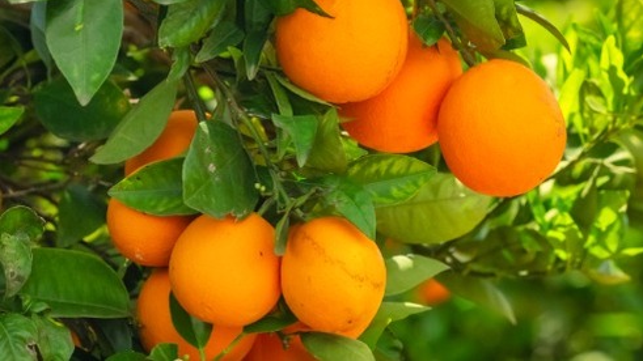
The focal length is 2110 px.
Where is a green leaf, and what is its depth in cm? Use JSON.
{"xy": [87, 33], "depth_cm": 109.6}
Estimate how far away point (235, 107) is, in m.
1.18
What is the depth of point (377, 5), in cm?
115.5
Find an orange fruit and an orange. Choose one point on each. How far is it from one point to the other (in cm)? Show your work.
Orange fruit: at (502, 128), depth ≈ 118.1 cm
Orange: at (345, 35), depth ≈ 113.8 cm
Offset in the image plane ≈ 9.9 cm
Depth offset = 118.1 - 113.8 = 4.3 cm
Distance = sqrt(offset in the image plane^2 + depth offset^2) = sqrt(9.9^2 + 4.3^2) = 10.8 cm
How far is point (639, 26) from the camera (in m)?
1.41
